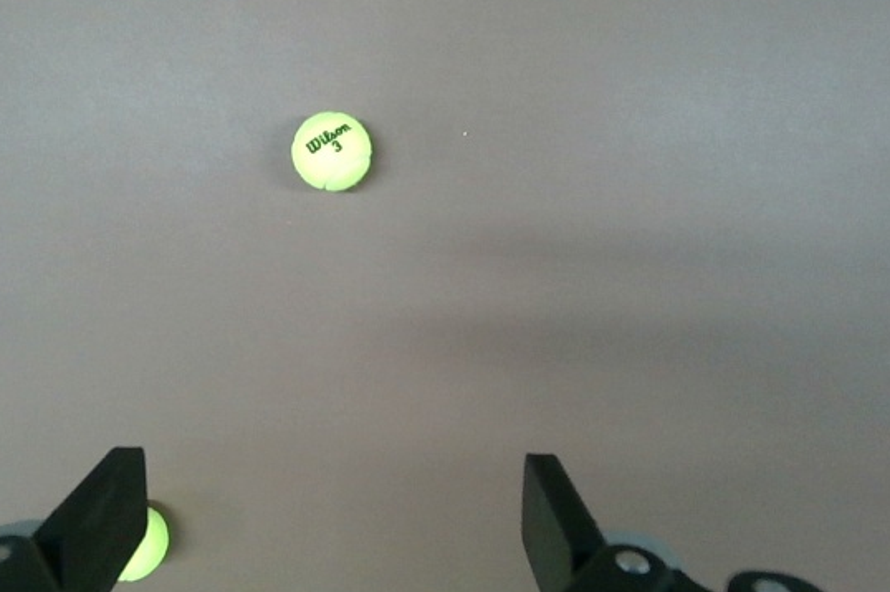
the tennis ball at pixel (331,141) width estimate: 68 mm
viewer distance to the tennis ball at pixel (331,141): 536 mm
